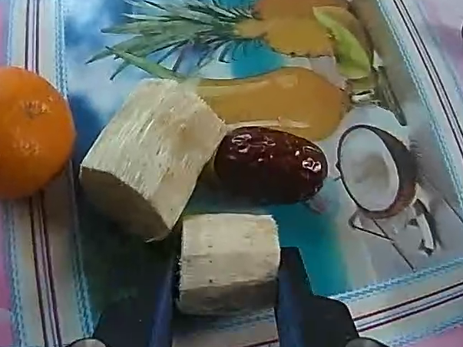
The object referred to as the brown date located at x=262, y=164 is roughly 3 cm long.
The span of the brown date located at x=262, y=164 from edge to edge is 2 cm.
